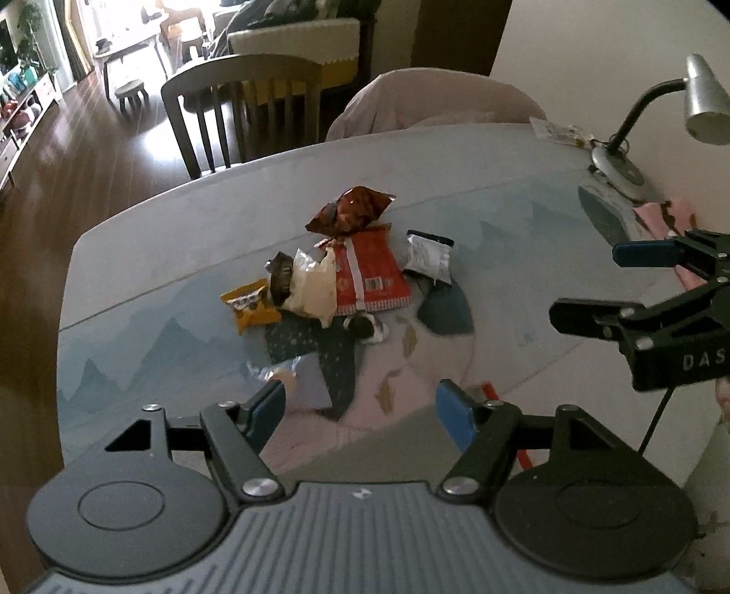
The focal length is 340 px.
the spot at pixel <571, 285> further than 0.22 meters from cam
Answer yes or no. yes
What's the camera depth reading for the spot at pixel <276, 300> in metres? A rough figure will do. 0.38
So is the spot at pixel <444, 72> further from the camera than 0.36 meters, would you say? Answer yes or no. yes
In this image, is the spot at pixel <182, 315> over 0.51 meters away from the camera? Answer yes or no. no
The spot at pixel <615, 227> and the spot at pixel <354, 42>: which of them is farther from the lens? spot at pixel <354, 42>
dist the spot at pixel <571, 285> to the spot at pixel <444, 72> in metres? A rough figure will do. 0.57
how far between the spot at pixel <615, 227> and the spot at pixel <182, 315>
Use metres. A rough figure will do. 0.73
